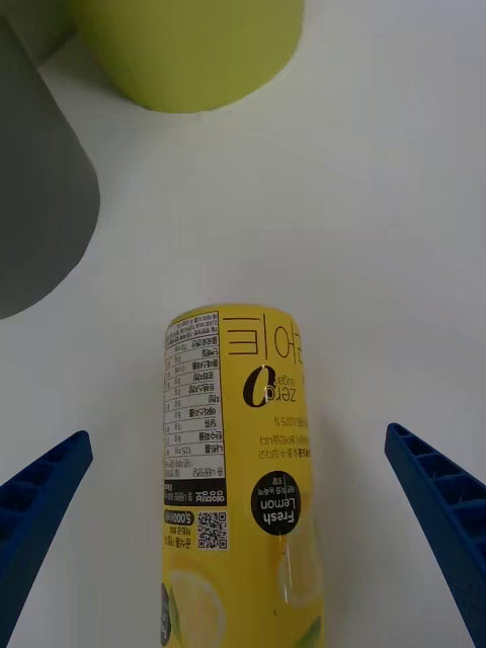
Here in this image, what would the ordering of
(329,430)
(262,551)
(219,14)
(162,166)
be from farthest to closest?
(162,166)
(219,14)
(329,430)
(262,551)

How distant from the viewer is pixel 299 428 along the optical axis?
0.526 ft

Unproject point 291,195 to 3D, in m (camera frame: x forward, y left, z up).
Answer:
(0.246, -0.031, 0.081)

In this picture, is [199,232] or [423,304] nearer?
[423,304]

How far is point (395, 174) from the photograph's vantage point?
236 millimetres

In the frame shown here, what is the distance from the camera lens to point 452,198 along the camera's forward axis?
0.22 m

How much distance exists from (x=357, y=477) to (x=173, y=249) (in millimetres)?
166

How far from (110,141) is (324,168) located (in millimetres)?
159

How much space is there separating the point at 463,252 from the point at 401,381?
79 mm

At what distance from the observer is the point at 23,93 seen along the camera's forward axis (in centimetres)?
18.6

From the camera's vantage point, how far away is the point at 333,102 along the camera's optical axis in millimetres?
267

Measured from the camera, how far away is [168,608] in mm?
141

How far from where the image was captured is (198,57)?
0.24 metres

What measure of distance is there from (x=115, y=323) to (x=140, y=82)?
0.553 feet

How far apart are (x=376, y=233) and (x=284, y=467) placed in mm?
143

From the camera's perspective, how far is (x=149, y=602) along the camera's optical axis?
182mm

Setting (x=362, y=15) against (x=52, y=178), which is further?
(x=362, y=15)

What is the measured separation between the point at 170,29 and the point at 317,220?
138 millimetres

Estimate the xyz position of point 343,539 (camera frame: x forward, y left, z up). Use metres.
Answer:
(0.176, -0.045, -0.095)

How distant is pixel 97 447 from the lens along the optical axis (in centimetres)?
21.3

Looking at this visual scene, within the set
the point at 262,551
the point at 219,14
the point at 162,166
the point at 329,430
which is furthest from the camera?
the point at 162,166

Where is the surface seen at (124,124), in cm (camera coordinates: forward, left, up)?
(29.6, 8.8, 15.1)
